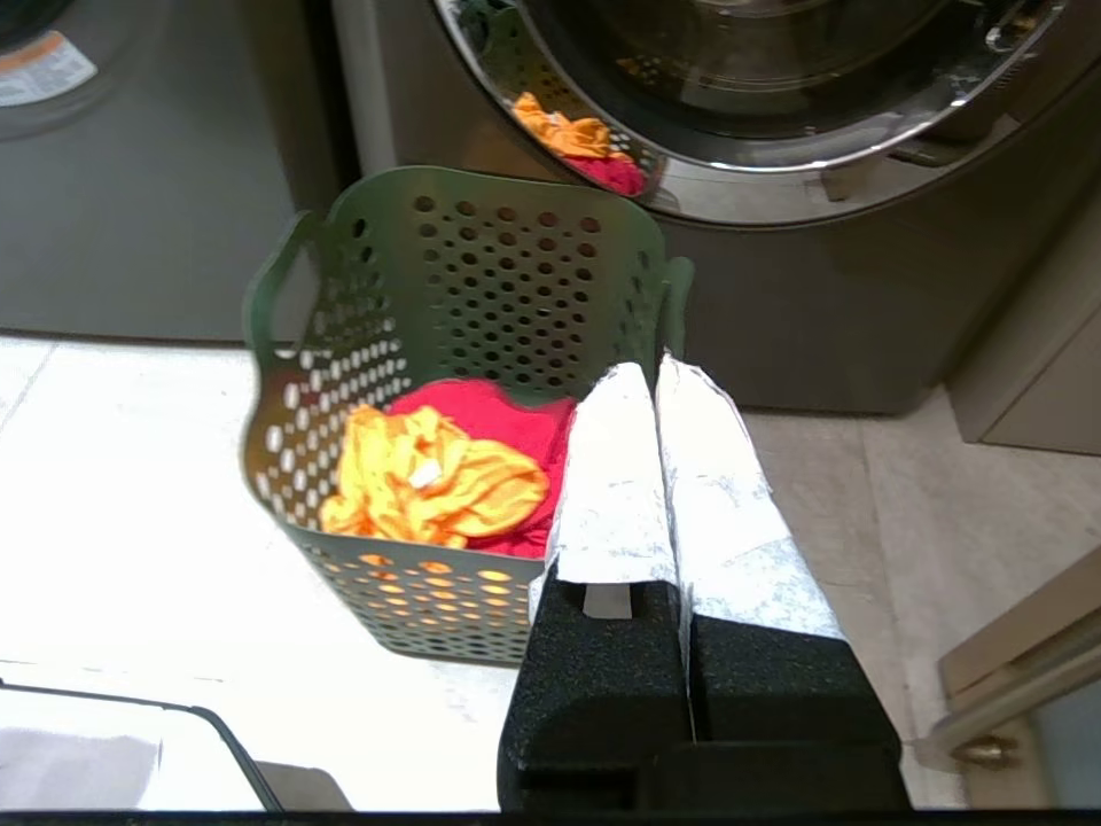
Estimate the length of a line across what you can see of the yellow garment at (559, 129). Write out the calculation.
Real size ≈ 10.3 cm
Edges: (514, 112), (628, 156)
Apparent size = √((628 − 514)² + (156 − 112)²) = 122 px
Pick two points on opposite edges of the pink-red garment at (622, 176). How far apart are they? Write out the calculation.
Real size ≈ 6.0 cm
Edges: (584, 157), (644, 187)
Apparent size = √((644 − 584)² + (187 − 157)²) = 67 px
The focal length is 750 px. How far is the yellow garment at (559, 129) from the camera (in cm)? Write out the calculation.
Distance = focal length × real size / apparent size = 750 × 10.3 / 122 = 63.3 cm
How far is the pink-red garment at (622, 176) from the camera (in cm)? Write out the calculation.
Distance = focal length × real size / apparent size = 750 × 6.0 / 67 = 67.2 cm
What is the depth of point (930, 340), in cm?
82.8
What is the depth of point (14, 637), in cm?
70.4
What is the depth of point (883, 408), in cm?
93.4
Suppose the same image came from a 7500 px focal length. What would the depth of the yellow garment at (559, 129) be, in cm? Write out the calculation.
Distance = focal length × real size / apparent size = 7500 × 10.3 / 122 = 633.2 cm
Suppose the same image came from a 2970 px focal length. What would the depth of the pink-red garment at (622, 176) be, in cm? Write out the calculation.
Distance = focal length × real size / apparent size = 2970 × 6.0 / 67 = 266.0 cm
